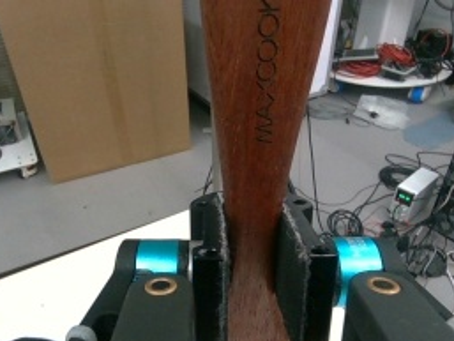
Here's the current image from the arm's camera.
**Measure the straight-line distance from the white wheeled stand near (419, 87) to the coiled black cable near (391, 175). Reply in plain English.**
They're about 101.1 centimetres apart.

